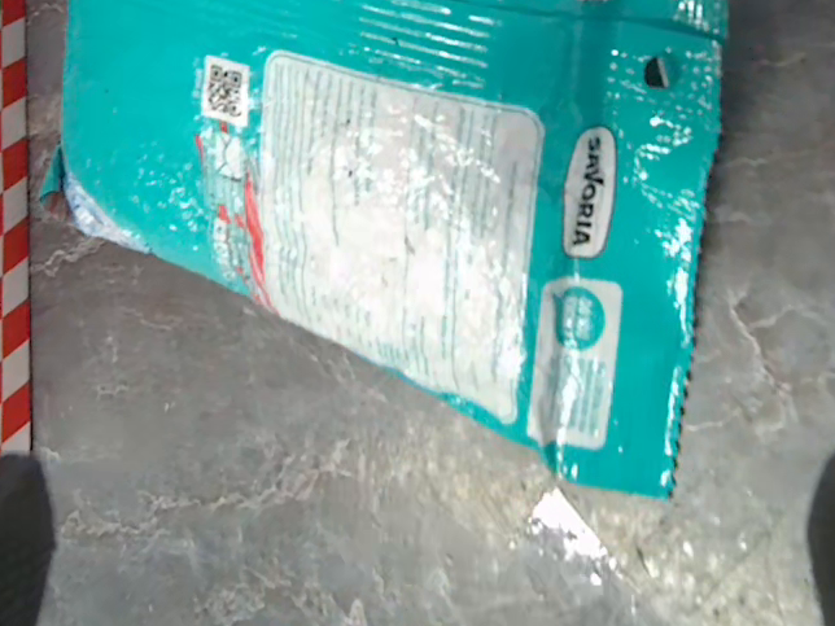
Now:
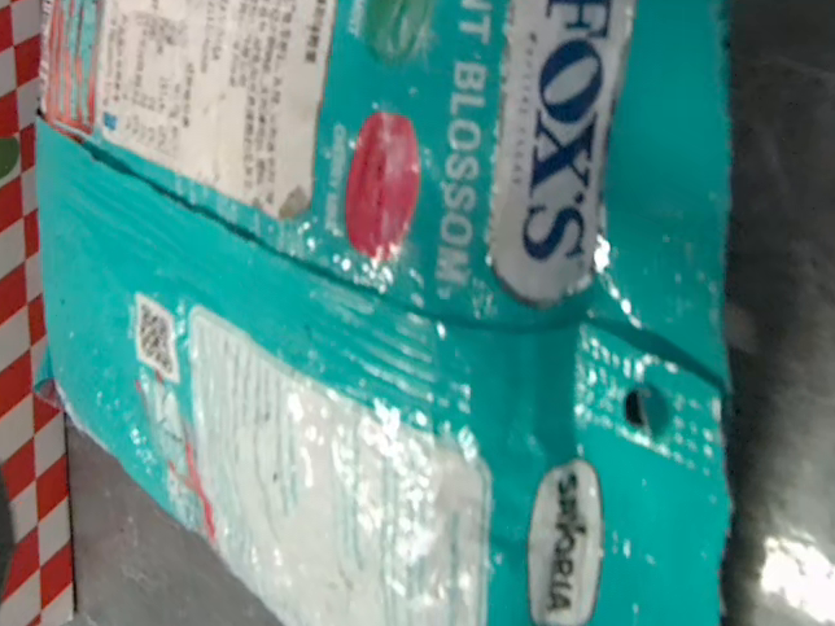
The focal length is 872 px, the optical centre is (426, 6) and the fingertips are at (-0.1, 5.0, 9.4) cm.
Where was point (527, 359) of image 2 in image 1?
[577, 40]
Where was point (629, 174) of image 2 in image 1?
out of view
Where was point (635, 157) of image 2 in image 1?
out of view
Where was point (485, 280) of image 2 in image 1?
out of view
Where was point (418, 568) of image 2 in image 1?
[480, 214]
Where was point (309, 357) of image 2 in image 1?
[395, 62]
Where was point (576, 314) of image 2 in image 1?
[611, 12]
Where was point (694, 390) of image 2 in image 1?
[701, 49]
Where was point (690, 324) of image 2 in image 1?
[700, 4]
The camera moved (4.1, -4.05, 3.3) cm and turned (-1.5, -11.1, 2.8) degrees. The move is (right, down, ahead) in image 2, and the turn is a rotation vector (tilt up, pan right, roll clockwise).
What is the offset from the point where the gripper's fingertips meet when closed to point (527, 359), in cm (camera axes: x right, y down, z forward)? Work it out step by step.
In image 1: (577, 40)
Lens distortion: small
Without the rotation = (577, 40) rotated by (1.5, 11.1, -2.8) degrees = (760, 6)
Shift in y = 6 - 359 = -353 px
Pixels from centre = 6 - 6 = 0 px
Depth = (focal length · move down - pixels from centre · move ahead) / shift = (872 · (-4.05) - 0 · 3.3) / (-353) = (-3531.6 - 0) / (-353) = -3531.6 / (-353) = 10.0 cm
Right of the camera ≈ 1.2 cm
Down from the camera ≈ 3.8 cm
Offset = (right, down, depth) - fingertips = (1.2, 3.8, 10.0) - (-0.1, 5.0, 9.4) = (1.3, -1.2, 0.6) cm
Between the fingers? maybe
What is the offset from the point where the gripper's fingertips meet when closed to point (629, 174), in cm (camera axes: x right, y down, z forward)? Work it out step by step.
In image 1: out of view, so can't triangulate
Depth by eye ≈ 9.9 cm
Right of the camera = (x - centre x) · depth / focal length = (629 - 426) · 9.9 / 872 = 2.3 cm
Down from the camera = (y - centre y) · depth / focal length = (174 - 6) · 9.9 / 872 = 1.9 cm
Offset = (right, down, depth) - fingertips = (2.3, 1.9, 9.9) - (-0.1, 5.0, 9.4) = (2.4, -3.1, 0.5) cm
Between the fingers? no
